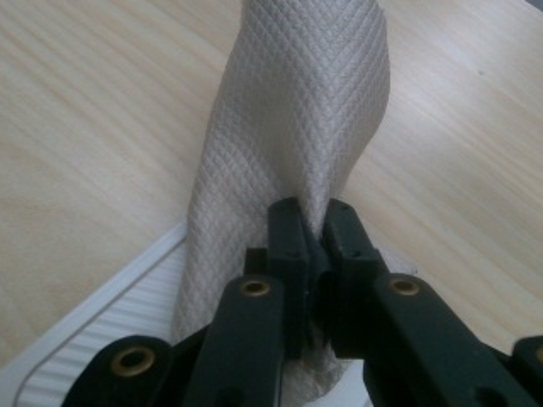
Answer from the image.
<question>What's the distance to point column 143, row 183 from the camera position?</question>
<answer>14.8 cm, roughly.</answer>
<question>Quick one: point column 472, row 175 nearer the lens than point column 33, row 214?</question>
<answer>no</answer>
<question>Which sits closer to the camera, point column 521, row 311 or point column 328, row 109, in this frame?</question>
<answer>Point column 328, row 109 is nearer the lens.</answer>
